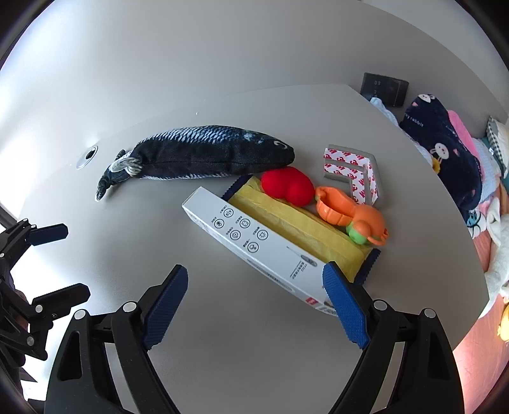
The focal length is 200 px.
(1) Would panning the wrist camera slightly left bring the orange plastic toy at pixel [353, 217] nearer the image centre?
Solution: no
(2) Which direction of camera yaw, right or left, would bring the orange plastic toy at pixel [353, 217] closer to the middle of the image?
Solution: right
